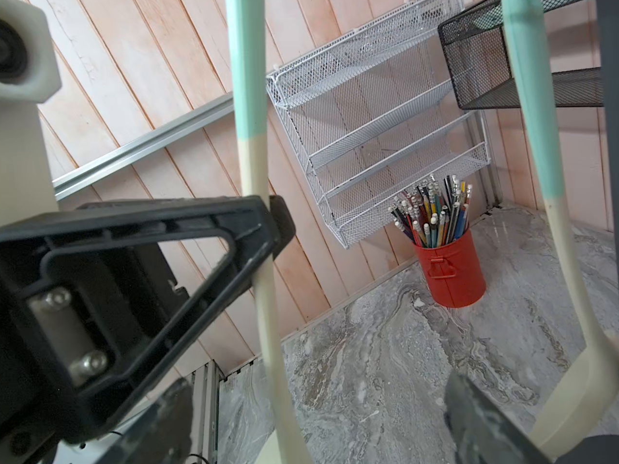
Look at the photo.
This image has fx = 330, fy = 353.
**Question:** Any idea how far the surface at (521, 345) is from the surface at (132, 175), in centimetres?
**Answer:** Roughly 65.5 centimetres.

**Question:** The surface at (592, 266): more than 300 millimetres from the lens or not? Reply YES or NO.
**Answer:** YES.

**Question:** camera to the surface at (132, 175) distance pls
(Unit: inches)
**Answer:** Roughly 22.7 inches.

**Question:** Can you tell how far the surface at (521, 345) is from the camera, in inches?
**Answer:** Roughly 17.2 inches.

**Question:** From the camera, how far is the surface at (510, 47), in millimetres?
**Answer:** Roughly 142 millimetres.

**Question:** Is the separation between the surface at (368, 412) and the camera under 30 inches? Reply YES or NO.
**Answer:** YES.

